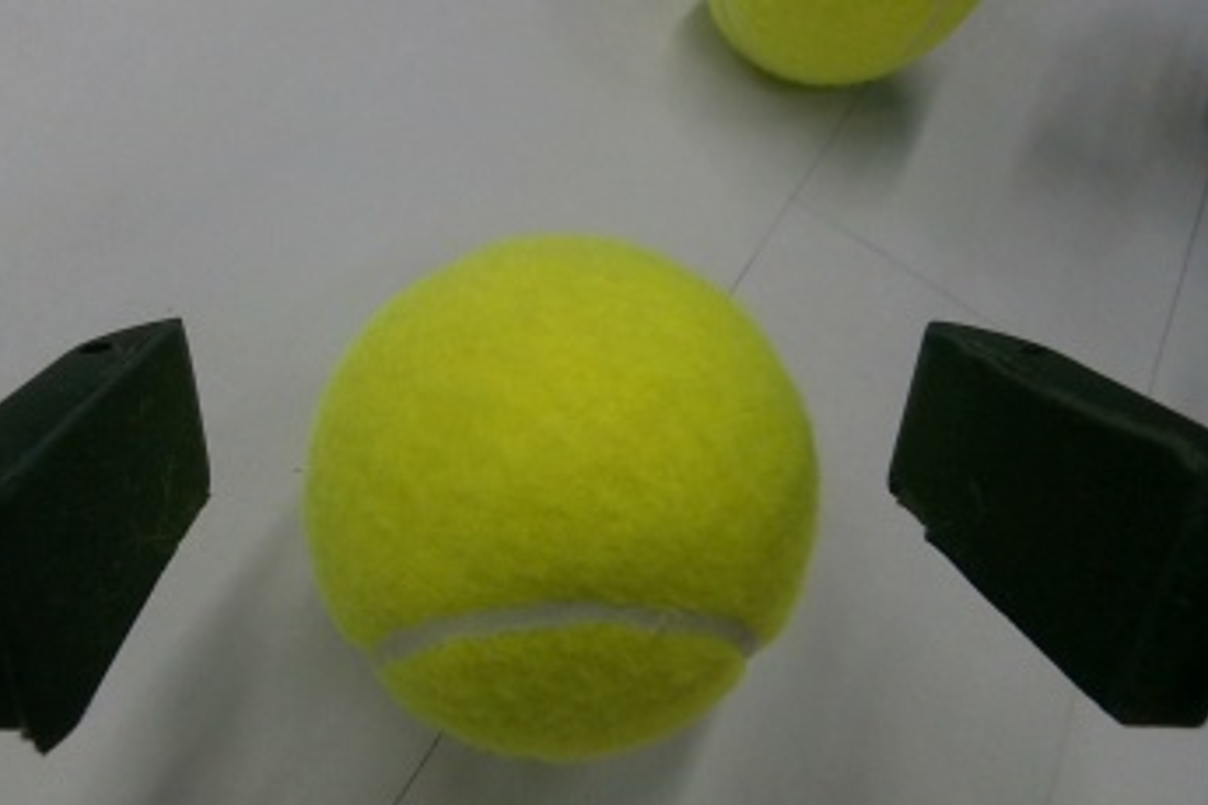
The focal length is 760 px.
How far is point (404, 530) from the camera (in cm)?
7.5
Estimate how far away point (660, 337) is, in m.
0.08
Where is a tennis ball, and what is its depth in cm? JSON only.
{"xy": [558, 484], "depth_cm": 7.1}
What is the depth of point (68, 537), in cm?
6.9
